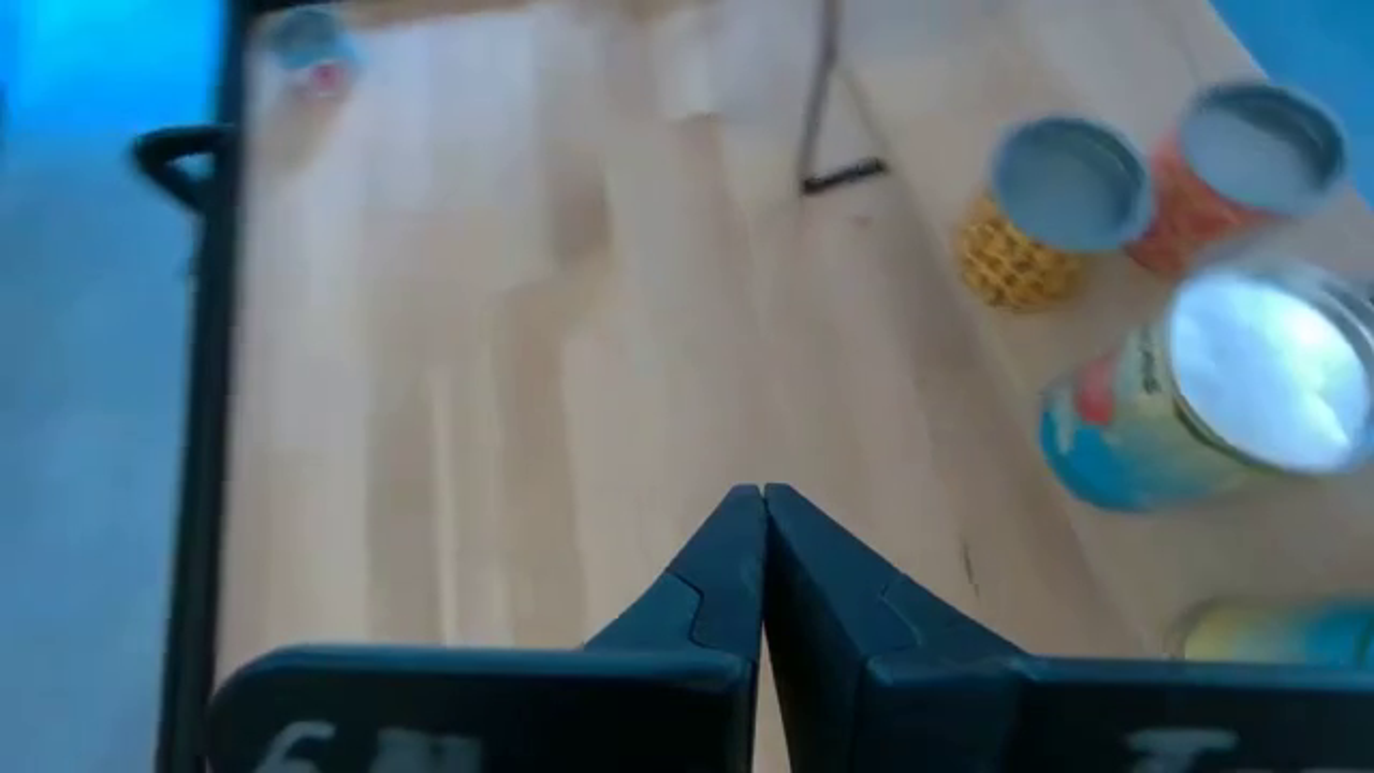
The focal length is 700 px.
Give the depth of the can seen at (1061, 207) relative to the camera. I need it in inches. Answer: 11.0
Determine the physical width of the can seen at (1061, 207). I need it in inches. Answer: 2.1
